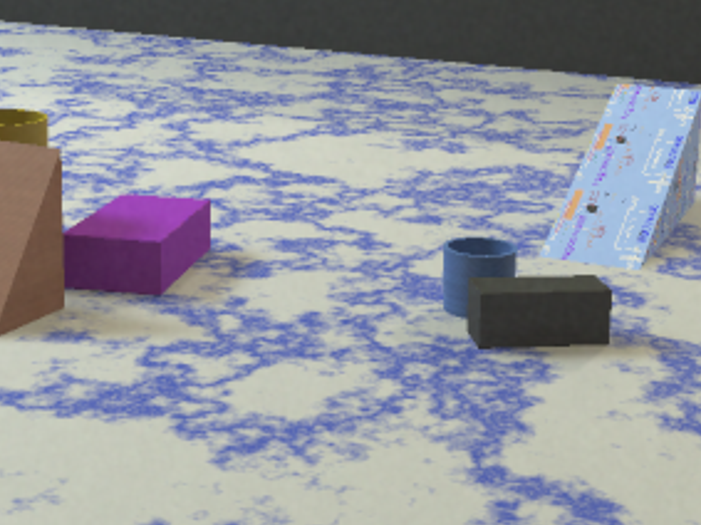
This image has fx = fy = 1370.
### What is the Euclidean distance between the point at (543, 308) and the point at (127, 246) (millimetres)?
180 mm

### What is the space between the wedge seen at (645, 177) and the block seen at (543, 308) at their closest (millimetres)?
93 mm

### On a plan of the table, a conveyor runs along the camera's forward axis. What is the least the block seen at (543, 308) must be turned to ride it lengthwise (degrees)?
81°

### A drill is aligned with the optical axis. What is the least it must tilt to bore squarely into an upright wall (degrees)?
16°

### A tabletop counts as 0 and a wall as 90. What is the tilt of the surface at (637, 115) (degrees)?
23°

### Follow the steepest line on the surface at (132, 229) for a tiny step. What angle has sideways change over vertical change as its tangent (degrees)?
88°

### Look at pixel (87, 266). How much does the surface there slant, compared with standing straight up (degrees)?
0°

